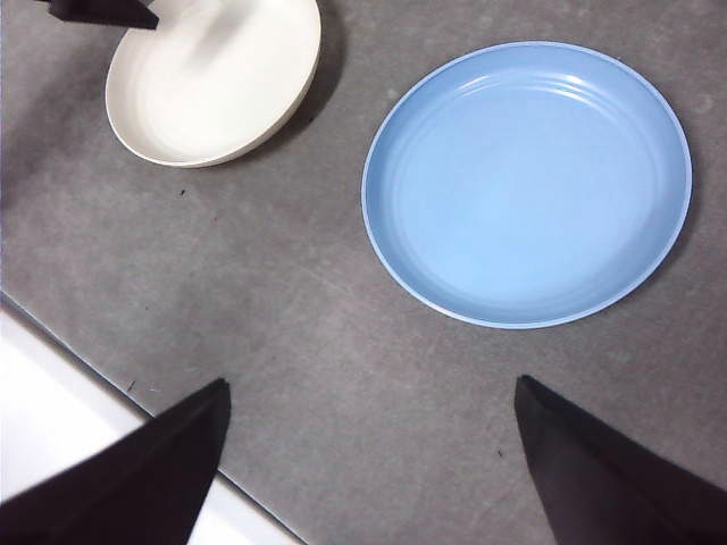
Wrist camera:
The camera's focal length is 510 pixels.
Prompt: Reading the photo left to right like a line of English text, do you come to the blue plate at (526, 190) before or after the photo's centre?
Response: after

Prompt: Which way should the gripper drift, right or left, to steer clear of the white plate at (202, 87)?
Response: right

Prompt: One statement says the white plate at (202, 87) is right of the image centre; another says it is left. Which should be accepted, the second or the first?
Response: the second

